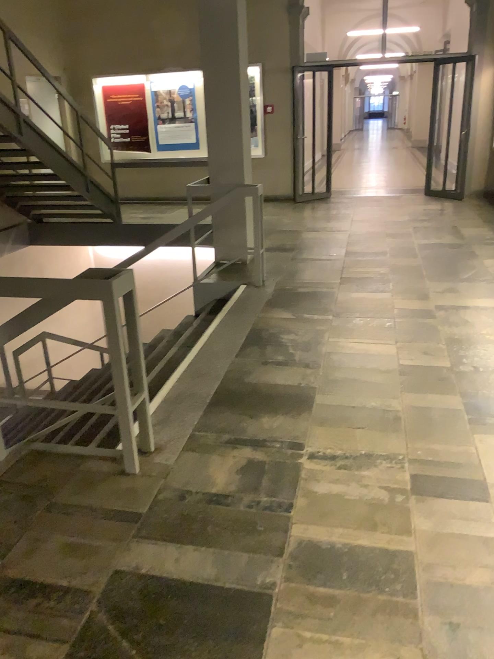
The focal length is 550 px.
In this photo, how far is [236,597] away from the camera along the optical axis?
70.8 inches

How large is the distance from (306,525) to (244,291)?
10.0 ft

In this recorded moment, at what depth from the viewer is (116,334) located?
2352mm

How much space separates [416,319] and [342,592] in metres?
2.69

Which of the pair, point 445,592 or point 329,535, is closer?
point 445,592

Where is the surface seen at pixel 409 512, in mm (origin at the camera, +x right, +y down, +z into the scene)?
(644, 749, 2160)

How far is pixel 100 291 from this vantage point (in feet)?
7.44

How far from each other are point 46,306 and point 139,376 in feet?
1.64

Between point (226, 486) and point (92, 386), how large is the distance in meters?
2.19

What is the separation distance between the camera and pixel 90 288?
226 cm

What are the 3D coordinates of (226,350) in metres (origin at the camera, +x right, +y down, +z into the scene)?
(-0.13, 0.19, 3.78)

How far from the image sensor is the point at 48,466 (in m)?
2.53

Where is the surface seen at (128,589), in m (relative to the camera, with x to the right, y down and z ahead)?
(-0.40, 0.90, 1.85)

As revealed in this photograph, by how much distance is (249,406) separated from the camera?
3.02 meters

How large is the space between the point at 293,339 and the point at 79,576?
2.31 metres

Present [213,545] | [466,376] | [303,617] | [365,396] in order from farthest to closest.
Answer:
1. [466,376]
2. [365,396]
3. [213,545]
4. [303,617]

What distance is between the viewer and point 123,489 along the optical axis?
2.36 m

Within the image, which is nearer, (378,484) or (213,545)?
(213,545)

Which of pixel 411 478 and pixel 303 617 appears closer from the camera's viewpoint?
pixel 303 617

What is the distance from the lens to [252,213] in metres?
4.88

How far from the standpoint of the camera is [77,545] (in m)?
2.05

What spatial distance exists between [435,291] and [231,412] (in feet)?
8.32

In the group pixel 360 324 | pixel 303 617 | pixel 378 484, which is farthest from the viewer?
pixel 360 324
